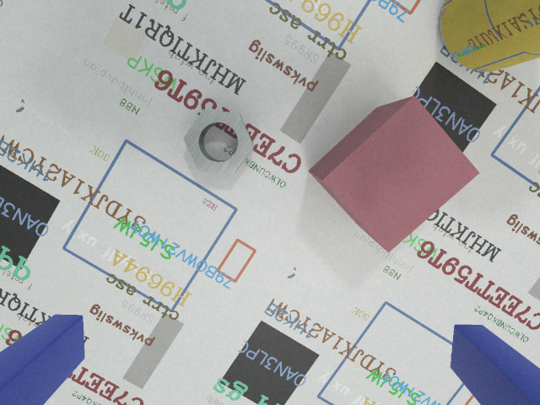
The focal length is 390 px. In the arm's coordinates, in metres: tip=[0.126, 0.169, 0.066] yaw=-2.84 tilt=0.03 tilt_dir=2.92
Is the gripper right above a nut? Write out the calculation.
Nut: at (198, 142)
Spot straight below the gripper: (265, 226)
Error right in the image ≈ -0.036 m
Error up in the image ≈ 0.048 m
Image right, in the arm's axes = (cos(yaw), sin(yaw)) = (cos(-2.84), sin(-2.84)) = (-0.955, -0.297)
Image up, in the arm's axes = (-sin(yaw), cos(yaw)) = (0.297, -0.955)
Move = error right × image right + error up × image up = -0.036 × (-0.955, -0.297) + 0.048 × (0.297, -0.955) = (0.049, -0.035) m
Target = tip + move = (0.126, 0.169) + (0.049, -0.035) = (0.175, 0.134) m
Distance to move = √(0.049² + (-0.035)²) = 0.060 m
Lined up (within 0.02 m)? 0.060 ≥ 0.02, so no
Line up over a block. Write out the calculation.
Block: at (394, 170)
Spot straight below the gripper: (265, 226)
Error right in the image ≈ 0.055 m
Error up in the image ≈ 0.038 m
Image right, in the arm's axes = (cos(yaw), sin(yaw)) = (cos(-2.84), sin(-2.84)) = (-0.955, -0.297)
Image up, in the arm's axes = (-sin(yaw), cos(yaw)) = (0.297, -0.955)
Move = error right × image right + error up × image up = 0.055 × (-0.955, -0.297) + 0.038 × (0.297, -0.955) = (-0.041, -0.053) m
Target = tip + move = (0.126, 0.169) + (-0.041, -0.053) = (0.085, 0.116) m
Distance to move = √((-0.041)² + (-0.053)²) = 0.067 m
Lined up before the move (within 0.02 m)? 0.067 ≥ 0.02, so no
